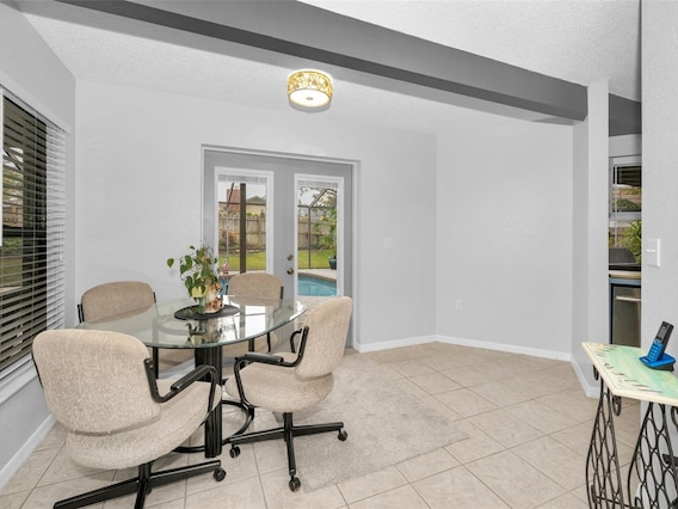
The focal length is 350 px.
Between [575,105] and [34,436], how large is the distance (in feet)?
14.7

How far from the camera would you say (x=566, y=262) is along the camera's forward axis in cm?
361

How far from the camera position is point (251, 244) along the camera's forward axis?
3.65 m

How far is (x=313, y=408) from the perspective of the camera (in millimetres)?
2618

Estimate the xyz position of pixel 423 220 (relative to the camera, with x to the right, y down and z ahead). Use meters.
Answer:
(1.02, -0.41, 4.25)

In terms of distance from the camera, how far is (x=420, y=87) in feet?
9.65

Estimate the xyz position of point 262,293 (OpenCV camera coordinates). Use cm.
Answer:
(-67, 34, 302)

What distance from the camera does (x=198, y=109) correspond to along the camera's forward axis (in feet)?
10.4

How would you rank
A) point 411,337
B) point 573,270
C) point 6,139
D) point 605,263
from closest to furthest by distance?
point 6,139, point 605,263, point 573,270, point 411,337

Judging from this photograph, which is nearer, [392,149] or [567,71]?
[567,71]

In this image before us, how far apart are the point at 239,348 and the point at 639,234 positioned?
408 cm

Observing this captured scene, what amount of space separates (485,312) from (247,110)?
3.38 metres

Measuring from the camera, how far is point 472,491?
5.79 ft

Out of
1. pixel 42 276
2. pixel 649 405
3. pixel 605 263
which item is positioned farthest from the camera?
pixel 605 263

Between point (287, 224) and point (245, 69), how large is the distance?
1.57m

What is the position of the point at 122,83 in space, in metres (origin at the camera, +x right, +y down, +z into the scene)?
(-1.78, -1.41, 2.86)

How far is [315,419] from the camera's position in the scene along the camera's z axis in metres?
2.43

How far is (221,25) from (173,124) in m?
1.64

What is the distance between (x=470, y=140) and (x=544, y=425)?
3.04 m

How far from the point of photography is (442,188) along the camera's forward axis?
4.29 meters

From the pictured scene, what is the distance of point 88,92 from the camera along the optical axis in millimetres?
2814

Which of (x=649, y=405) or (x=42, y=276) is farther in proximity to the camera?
(x=42, y=276)

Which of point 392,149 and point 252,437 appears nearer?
point 252,437
